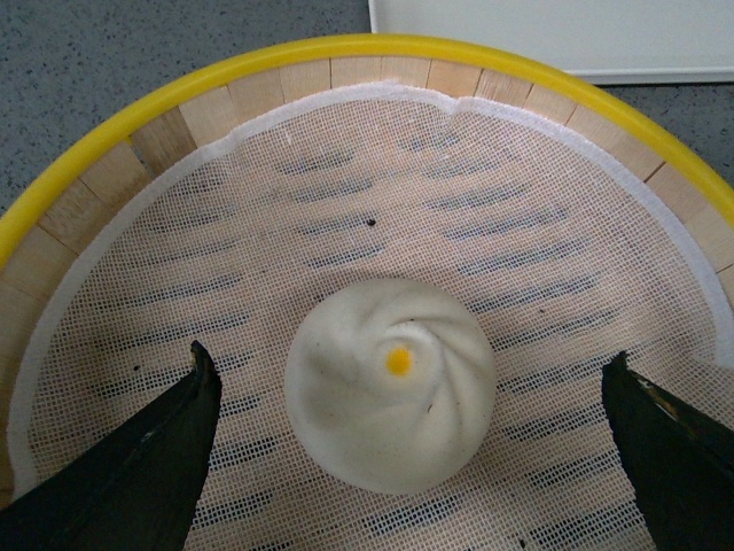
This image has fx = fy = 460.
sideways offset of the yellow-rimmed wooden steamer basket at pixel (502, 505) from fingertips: right 3 cm
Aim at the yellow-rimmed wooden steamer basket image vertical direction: down
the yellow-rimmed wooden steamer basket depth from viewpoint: 13 cm
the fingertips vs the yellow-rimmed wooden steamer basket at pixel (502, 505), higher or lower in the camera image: higher
